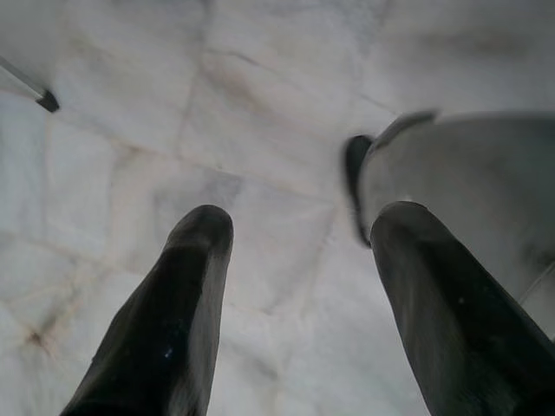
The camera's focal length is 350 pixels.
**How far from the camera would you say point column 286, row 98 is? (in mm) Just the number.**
584

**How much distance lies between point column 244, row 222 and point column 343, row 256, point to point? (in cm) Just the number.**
18.8

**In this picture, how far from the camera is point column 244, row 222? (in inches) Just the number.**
24.9

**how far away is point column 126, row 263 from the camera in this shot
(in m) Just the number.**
0.683

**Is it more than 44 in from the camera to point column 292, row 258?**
no

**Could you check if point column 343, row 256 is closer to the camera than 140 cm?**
yes

